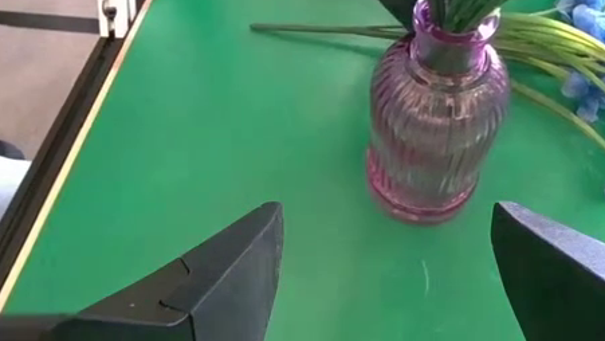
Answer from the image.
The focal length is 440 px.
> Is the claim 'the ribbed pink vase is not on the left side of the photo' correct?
yes
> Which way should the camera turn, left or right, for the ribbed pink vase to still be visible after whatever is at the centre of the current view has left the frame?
right
